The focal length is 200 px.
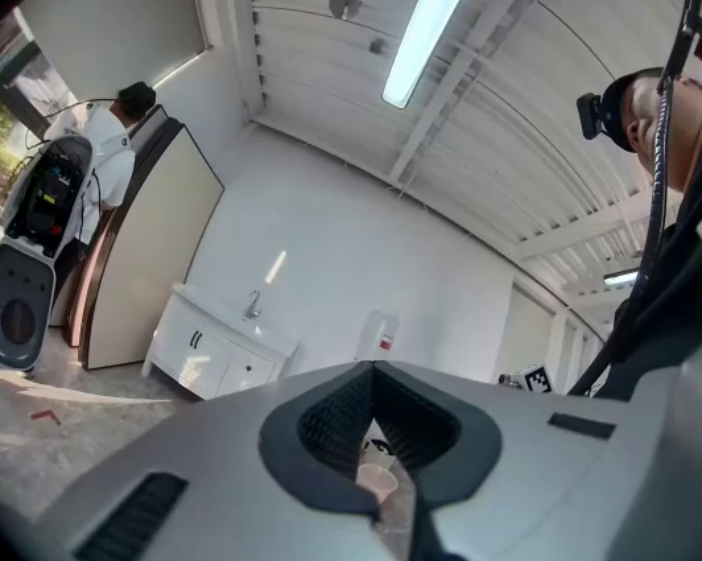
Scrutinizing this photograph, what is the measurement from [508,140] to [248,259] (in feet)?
8.660

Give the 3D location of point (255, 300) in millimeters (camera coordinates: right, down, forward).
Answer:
(-889, 190, 1791)

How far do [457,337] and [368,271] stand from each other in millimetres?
1292

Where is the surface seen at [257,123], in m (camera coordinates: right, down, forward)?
(-1.287, -2.040, 2.098)

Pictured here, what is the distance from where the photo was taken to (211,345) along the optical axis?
50.50 inches

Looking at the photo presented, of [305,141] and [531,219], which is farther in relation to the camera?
[305,141]

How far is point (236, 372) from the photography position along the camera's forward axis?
1290 millimetres

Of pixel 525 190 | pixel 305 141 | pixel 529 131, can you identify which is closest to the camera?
pixel 529 131

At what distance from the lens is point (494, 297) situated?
7.420 feet

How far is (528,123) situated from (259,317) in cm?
286.8

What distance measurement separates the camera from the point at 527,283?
2412 mm

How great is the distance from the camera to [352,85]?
1.358m

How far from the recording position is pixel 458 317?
6.996ft

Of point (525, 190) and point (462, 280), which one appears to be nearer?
point (525, 190)

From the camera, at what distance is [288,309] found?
1877 mm

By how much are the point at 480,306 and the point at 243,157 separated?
11.372ft

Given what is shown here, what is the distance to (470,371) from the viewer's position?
2.051 meters

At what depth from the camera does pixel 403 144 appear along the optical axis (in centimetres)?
177.3

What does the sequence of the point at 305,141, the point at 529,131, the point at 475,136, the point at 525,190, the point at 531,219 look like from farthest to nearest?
1. the point at 305,141
2. the point at 531,219
3. the point at 525,190
4. the point at 475,136
5. the point at 529,131

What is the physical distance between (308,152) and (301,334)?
2.102 meters

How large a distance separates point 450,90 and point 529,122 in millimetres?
703

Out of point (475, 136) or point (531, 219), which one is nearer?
point (475, 136)

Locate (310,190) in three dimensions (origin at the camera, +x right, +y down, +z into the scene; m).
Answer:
(-0.465, -0.998, 2.100)
